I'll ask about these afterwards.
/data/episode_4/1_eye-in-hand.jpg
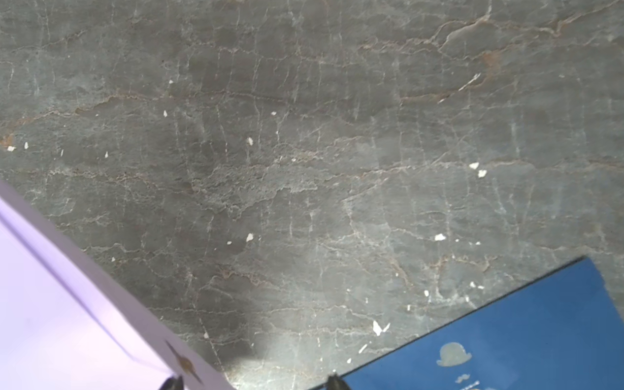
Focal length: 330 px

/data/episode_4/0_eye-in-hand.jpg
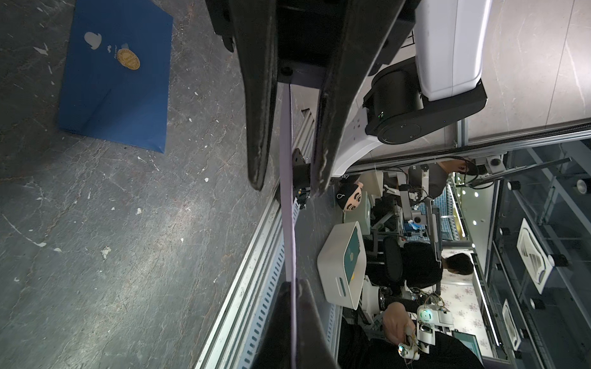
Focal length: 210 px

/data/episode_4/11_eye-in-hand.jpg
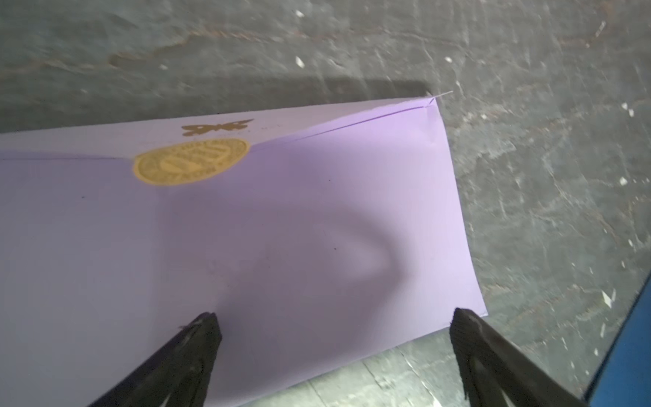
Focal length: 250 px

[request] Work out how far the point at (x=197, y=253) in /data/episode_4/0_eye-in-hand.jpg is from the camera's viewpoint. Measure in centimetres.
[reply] ~33.9cm
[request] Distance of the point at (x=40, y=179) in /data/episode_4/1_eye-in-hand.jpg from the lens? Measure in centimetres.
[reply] ~23.8cm
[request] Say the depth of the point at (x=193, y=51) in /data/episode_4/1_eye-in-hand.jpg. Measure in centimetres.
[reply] ~25.2cm
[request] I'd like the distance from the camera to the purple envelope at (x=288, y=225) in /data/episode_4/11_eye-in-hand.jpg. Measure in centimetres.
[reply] ~10.8cm
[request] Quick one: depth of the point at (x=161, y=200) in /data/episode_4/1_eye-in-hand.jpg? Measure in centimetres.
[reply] ~24.3cm
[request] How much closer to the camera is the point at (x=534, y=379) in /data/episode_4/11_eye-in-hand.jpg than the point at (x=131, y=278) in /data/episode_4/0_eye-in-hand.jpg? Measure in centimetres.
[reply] 19.6cm
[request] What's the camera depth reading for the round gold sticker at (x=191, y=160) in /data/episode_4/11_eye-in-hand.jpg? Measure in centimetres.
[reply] ~10.2cm
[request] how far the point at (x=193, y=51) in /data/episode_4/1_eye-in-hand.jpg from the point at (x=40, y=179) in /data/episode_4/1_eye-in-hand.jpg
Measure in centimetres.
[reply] ~15.8cm
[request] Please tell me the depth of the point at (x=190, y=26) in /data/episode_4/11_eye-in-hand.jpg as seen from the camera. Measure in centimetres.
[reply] ~10.7cm
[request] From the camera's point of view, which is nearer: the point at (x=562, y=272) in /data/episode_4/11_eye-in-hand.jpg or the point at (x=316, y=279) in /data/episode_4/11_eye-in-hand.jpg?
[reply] the point at (x=316, y=279) in /data/episode_4/11_eye-in-hand.jpg
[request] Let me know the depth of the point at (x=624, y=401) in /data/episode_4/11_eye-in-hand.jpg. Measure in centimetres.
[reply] ~14.3cm
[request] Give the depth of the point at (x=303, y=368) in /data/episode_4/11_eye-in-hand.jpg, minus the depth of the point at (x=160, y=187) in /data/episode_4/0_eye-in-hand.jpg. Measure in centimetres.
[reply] -19.1cm
